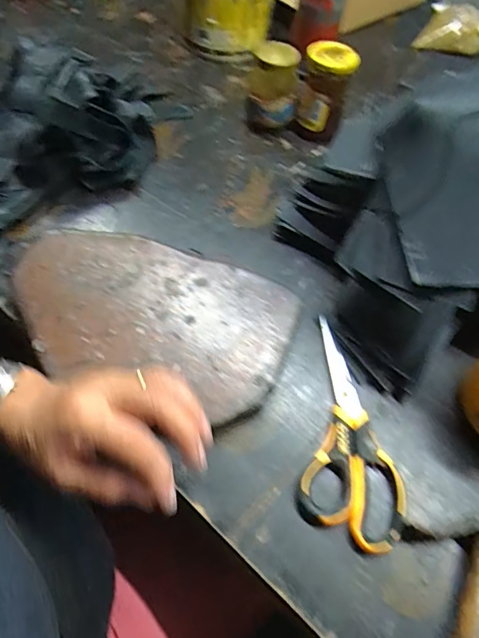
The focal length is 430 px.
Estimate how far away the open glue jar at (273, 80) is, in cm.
56.3
